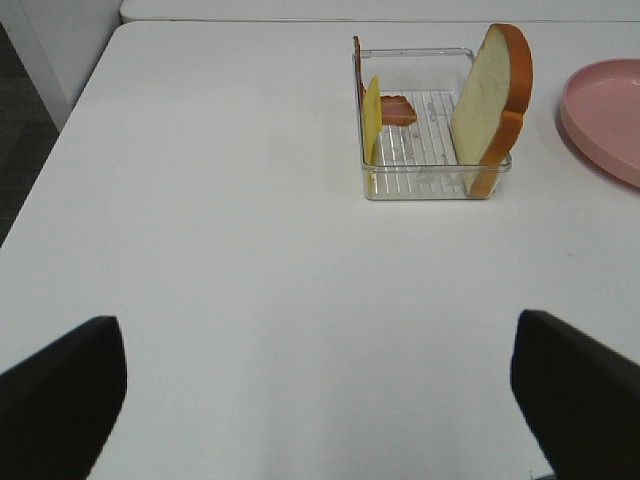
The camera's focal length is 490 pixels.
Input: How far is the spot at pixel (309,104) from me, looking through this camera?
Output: 57.3 centimeters
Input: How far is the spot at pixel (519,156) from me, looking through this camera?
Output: 51.7 centimeters
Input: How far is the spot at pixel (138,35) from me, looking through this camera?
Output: 66.6 centimeters
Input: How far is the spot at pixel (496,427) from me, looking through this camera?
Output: 34.1 centimeters
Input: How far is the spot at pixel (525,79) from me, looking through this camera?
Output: 39.0 centimeters
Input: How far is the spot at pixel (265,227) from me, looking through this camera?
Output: 45.4 centimeters
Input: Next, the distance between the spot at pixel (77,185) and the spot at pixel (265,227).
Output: 19.4 centimeters
